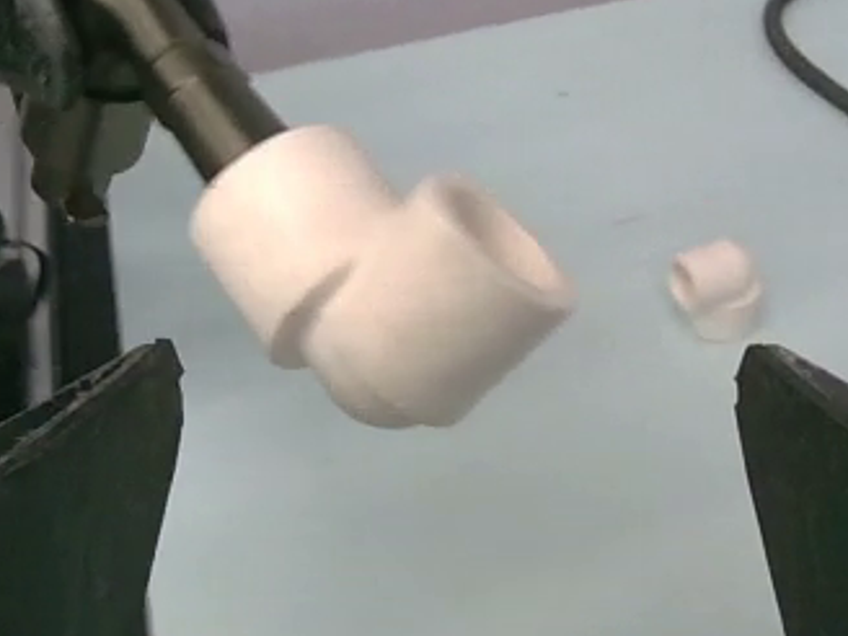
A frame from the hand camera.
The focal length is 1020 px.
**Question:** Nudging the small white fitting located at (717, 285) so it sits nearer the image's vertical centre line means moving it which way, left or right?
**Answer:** left

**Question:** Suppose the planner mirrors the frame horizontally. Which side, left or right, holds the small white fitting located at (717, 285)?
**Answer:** left

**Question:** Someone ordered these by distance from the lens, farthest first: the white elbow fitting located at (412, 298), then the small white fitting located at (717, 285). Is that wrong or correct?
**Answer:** wrong

